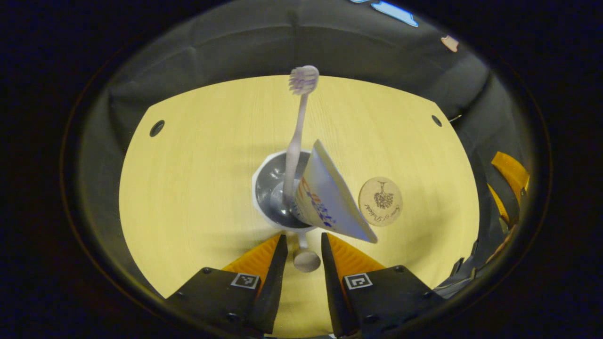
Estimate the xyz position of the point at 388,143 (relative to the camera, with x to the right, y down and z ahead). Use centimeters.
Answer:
(19.2, -6.8, 28.9)

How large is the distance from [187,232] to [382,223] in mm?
333

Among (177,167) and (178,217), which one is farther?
(177,167)

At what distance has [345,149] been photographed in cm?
26.9

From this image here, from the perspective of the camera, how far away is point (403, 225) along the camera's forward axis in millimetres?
219

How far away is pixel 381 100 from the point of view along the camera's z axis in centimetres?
35.3

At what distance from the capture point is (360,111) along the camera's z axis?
317 millimetres

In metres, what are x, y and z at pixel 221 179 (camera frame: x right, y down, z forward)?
(-0.132, 0.016, 0.219)

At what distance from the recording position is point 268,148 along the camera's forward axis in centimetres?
25.0

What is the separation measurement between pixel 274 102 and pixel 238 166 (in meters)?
0.182

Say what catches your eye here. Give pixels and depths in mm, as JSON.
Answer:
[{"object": "coaster", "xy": [380, 201], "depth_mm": 233}, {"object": "desktop", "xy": [188, 155], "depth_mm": 225}]

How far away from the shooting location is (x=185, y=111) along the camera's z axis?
0.265 m

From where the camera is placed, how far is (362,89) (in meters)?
0.363

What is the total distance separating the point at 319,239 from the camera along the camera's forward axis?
0.676 ft

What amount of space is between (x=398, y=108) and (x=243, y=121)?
0.435 m

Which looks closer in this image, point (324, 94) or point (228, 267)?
point (228, 267)

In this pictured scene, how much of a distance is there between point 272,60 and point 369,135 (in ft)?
1.195
